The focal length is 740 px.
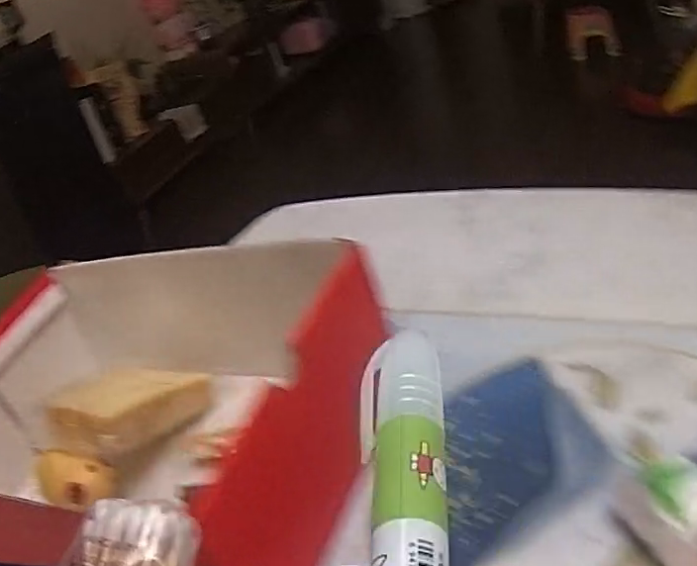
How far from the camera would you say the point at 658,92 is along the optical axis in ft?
7.709

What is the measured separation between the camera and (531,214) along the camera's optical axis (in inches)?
24.76

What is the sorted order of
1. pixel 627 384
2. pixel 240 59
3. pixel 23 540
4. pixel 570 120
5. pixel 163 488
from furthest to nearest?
pixel 240 59, pixel 570 120, pixel 163 488, pixel 627 384, pixel 23 540

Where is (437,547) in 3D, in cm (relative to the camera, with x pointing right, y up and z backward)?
(1.8, -5.4, -14.3)

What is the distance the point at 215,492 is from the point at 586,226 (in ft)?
1.339

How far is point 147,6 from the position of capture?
3121 millimetres

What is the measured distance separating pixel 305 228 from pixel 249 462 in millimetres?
431

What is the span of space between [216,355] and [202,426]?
0.190 feet

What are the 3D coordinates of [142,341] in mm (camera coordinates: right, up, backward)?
(-163, -43, -567)

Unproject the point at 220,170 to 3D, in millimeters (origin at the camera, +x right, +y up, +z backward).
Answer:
(-556, 497, -3170)

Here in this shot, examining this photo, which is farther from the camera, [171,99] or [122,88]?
[171,99]

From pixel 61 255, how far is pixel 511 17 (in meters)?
2.939

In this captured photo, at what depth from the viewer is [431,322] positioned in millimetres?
539

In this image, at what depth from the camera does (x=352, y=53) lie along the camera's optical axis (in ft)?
13.845

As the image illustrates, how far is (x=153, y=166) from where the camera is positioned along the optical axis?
2.778 m

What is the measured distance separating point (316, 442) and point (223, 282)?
0.528 feet

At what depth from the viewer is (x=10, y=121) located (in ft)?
7.093

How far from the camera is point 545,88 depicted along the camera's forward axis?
2.951 meters

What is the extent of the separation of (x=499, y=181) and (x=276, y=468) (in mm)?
2104

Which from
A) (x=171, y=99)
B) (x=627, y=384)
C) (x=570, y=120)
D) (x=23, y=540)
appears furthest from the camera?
(x=171, y=99)

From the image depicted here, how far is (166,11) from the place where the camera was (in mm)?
3198

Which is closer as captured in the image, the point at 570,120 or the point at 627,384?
the point at 627,384

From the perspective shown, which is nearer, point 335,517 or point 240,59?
point 335,517
